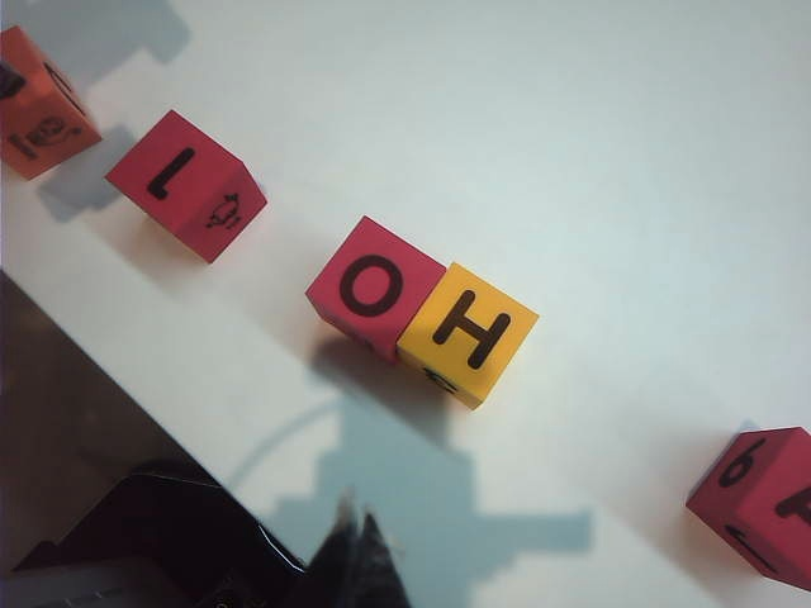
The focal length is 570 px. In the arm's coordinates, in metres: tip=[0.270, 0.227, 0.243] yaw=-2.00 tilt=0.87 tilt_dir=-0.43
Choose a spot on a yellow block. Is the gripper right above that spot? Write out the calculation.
Yellow block: at (469, 328)
Going straight down, the gripper lands at: (398, 502)
Gap right in the picture ≈ 0.032 m
Gap up in the picture ≈ 0.079 m
Picture right, in the arm's axes = (cos(yaw), sin(yaw)) = (cos(-2.00), sin(-2.00)) = (-0.416, -0.909)
Picture up, in the arm's axes = (-sin(yaw), cos(yaw)) = (0.909, -0.416)
Move = gap right · picture right + gap up · picture up = 0.032 · (-0.416, -0.909) + 0.079 · (0.909, -0.416) = (0.058, -0.062) m
Target = tip + move = (0.270, 0.227) + (0.058, -0.062) = (0.328, 0.165) m
Length of the move = √(0.058² + (-0.062)²) = 0.085 m
Lined up (within 0.02 m)? 0.085 ≥ 0.02, so no
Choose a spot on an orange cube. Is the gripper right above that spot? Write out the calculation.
Orange cube: at (48, 127)
Going straight down, the gripper lands at: (398, 502)
Gap right in the picture ≈ -0.204 m
Gap up in the picture ≈ 0.197 m
Picture right, in the arm's axes = (cos(yaw), sin(yaw)) = (cos(-2.00), sin(-2.00)) = (-0.416, -0.909)
Picture up, in the arm's axes = (-sin(yaw), cos(yaw)) = (0.909, -0.416)
Move = gap right · picture right + gap up · picture up = -0.204 · (-0.416, -0.909) + 0.197 · (0.909, -0.416) = (0.264, 0.103) m
Target = tip + move = (0.270, 0.227) + (0.264, 0.103) = (0.534, 0.330) m
Length of the move = √(0.264² + 0.103²) = 0.283 m
Lined up (within 0.02 m)? 0.283 ≥ 0.02, so no
